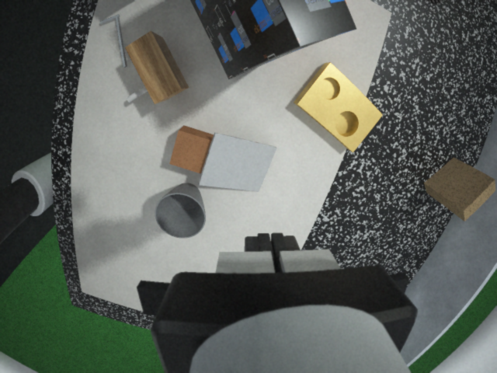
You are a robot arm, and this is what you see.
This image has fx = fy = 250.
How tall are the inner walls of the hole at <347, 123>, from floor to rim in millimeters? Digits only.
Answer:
18
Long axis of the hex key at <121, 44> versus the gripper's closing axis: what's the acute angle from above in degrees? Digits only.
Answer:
81
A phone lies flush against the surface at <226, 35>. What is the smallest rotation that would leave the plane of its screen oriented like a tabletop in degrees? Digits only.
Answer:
77
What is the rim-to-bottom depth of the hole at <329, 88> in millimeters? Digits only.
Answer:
10
